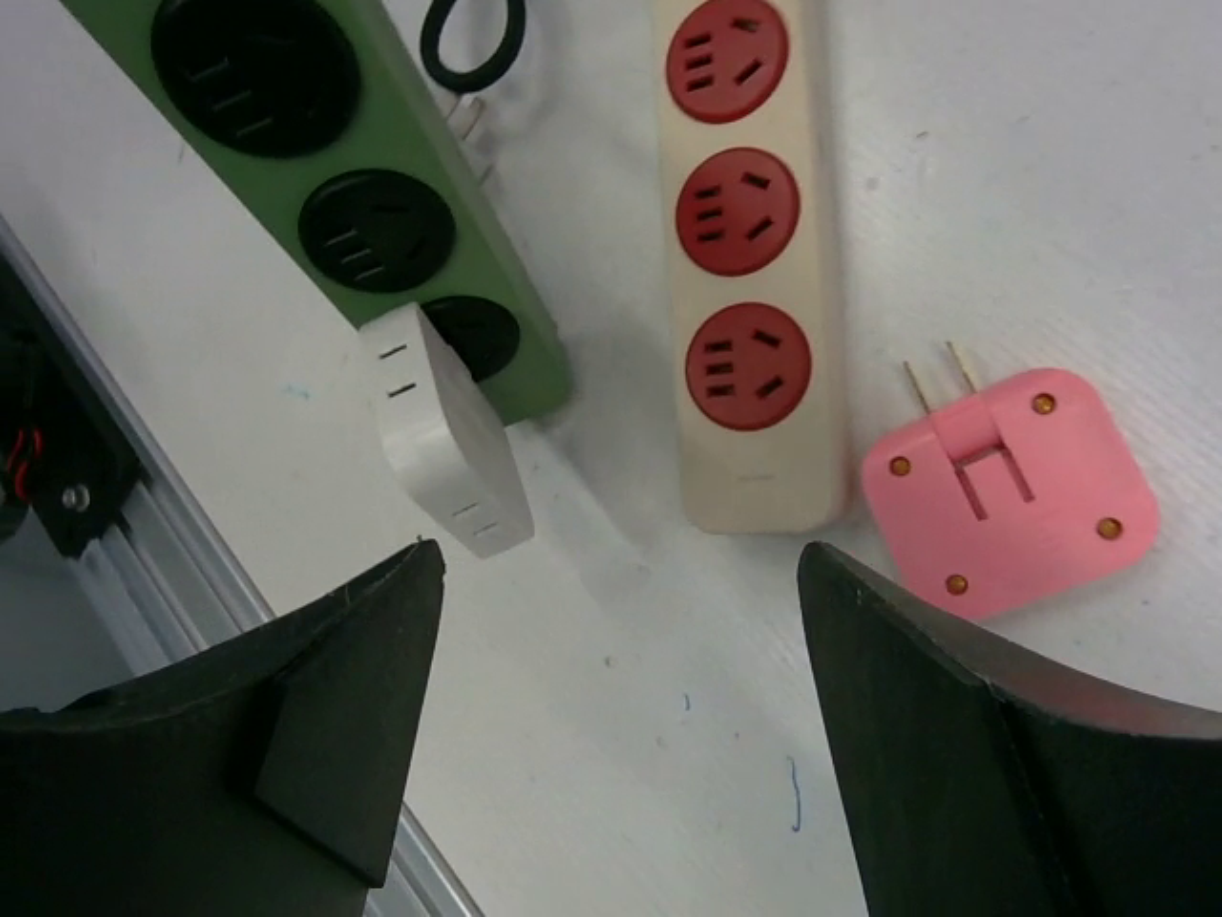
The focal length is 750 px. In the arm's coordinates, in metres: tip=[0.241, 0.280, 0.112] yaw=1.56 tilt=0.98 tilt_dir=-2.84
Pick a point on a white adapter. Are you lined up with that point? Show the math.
White adapter: at (447, 449)
Where the gripper would land if lowered straight down: (730, 540)
Offset right in the picture ≈ -0.045 m
Offset up in the picture ≈ 0.024 m
Picture right, in the arm's axes = (cos(yaw), sin(yaw)) = (cos(1.56), sin(1.56)) = (0.011, 1.000)
Picture up, in the arm's axes = (-sin(yaw), cos(yaw)) = (-1.000, 0.011)
Move = offset right · picture right + offset up · picture up = -0.045 · (0.011, 1.000) + 0.024 · (-1.000, 0.011) = (-0.024, -0.045) m
New position = tip + move = (0.241, 0.280) + (-0.024, -0.045) = (0.217, 0.235) m
Length of the move = √((-0.024)² + (-0.045)²) = 0.051 m
Lined up (within 0.02 m)? 0.051 ≥ 0.02, so no
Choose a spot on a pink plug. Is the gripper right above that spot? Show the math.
Pink plug: at (1012, 497)
Where the gripper would land if lowered straight down: (730, 540)
Offset right in the picture ≈ 0.074 m
Offset up in the picture ≈ 0.013 m
Picture right, in the arm's axes = (cos(yaw), sin(yaw)) = (cos(1.56), sin(1.56)) = (0.011, 1.000)
Picture up, in the arm's axes = (-sin(yaw), cos(yaw)) = (-1.000, 0.011)
Move = offset right · picture right + offset up · picture up = 0.074 · (0.011, 1.000) + 0.013 · (-1.000, 0.011) = (-0.012, 0.074) m
New position = tip + move = (0.241, 0.280) + (-0.012, 0.074) = (0.229, 0.354) m
Length of the move = √((-0.012)² + 0.074²) = 0.075 m
Lined up (within 0.02 m)? 0.075 ≥ 0.02, so no
